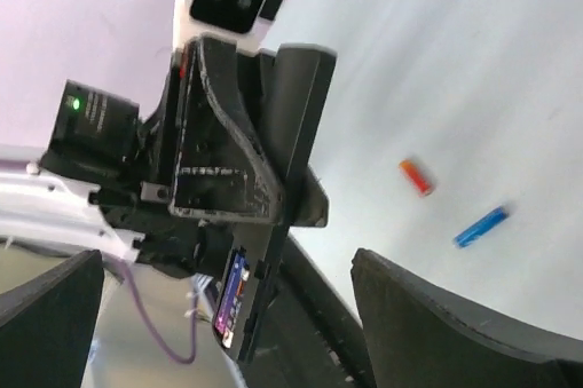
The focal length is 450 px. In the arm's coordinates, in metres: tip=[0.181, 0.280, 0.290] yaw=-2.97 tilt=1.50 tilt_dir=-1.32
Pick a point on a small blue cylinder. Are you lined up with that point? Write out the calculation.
Small blue cylinder: pixel (498, 214)
Going straight down, the gripper lands at: (550, 371)
Error right in the picture: about 0.007 m, after correcting for the viewing angle (in raw pixels, the point is left of the landing spot)
Error up in the picture: about 0.112 m
Picture right, in the arm's axes = (cos(yaw), sin(yaw)) = (cos(-2.97), sin(-2.97)) = (-0.985, -0.171)
Picture up, in the arm's axes = (-sin(yaw), cos(yaw)) = (0.171, -0.985)
Move = error right * picture right + error up * picture up = 0.007 * (-0.985, -0.171) + 0.112 * (0.171, -0.985) = (0.012, -0.112) m
New position = tip + move = (0.181, 0.280) + (0.012, -0.112) = (0.193, 0.168) m
Length of the move = sqrt(0.012^2 + (-0.112)^2) = 0.113 m
Lined up (within 0.02 m)? 0.113 >= 0.02, so no
